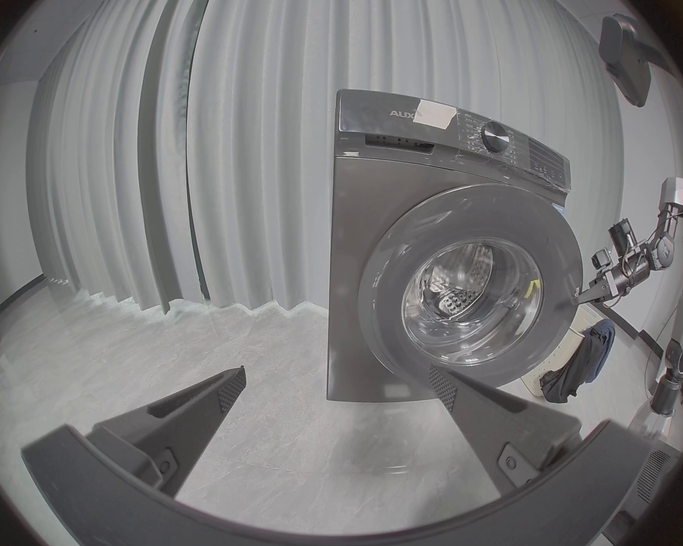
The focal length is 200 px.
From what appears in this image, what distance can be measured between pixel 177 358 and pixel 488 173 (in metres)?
1.213

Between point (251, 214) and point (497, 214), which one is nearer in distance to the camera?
point (497, 214)

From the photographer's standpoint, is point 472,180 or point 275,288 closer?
point 472,180

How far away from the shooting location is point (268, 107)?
65.3cm

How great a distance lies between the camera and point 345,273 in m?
0.396

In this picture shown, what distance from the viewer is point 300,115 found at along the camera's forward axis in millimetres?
708

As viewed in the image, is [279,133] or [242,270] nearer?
[279,133]

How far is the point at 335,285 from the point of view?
409 mm

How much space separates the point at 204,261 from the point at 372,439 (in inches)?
42.69

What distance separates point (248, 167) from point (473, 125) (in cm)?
86.8

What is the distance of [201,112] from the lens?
610 millimetres

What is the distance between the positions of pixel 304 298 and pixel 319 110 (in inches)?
37.13

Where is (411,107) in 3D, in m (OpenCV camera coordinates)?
(0.122, -0.279, 0.262)

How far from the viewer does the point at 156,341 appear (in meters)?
0.718

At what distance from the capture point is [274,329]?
938 mm

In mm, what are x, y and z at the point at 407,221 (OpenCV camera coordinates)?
(111, -87, 320)

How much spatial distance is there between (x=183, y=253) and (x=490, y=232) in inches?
49.72

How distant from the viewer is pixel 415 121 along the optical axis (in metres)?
0.269

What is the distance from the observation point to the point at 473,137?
273mm

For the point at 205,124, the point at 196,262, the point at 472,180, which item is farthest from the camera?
the point at 196,262

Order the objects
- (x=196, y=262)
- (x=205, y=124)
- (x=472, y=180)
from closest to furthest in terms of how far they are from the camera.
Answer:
(x=472, y=180), (x=205, y=124), (x=196, y=262)

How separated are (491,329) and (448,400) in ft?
1.781

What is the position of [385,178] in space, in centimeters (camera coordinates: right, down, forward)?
(7.6, -16.2, 31.7)
